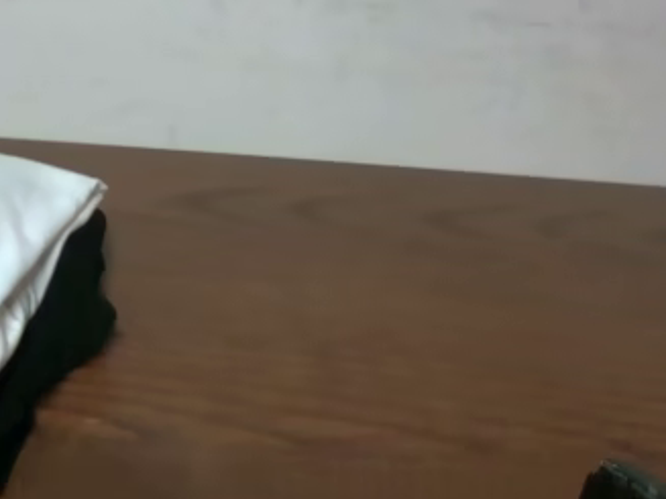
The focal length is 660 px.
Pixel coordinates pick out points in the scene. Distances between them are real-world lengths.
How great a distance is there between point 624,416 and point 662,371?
0.195 ft

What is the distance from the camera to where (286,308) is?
41.5 cm

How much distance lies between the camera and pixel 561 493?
319mm

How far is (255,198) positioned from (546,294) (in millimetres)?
232

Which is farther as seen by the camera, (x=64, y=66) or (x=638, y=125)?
(x=638, y=125)

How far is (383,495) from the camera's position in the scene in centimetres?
30.1

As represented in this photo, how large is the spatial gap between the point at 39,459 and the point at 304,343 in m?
0.16

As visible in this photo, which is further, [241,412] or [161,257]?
[161,257]

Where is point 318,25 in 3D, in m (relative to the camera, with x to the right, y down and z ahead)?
(-0.013, -0.190, 0.565)

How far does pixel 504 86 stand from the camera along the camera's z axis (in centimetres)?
61.1

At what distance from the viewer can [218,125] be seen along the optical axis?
0.60 metres

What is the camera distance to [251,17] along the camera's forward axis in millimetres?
556

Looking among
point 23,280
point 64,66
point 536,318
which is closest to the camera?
point 23,280

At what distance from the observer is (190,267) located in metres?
0.44

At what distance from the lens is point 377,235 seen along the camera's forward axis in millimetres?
514

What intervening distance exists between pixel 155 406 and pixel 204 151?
1.082ft

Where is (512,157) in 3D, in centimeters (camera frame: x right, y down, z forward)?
(16.8, -8.6, 64.5)

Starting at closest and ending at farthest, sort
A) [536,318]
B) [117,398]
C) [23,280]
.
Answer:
[23,280]
[117,398]
[536,318]

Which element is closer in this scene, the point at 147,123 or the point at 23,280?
the point at 23,280

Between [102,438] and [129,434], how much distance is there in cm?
1.2

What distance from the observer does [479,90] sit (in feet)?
2.00

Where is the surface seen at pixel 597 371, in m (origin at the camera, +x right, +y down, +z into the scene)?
(0.156, 0.073, 0.405)

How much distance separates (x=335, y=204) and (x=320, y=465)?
10.87 inches
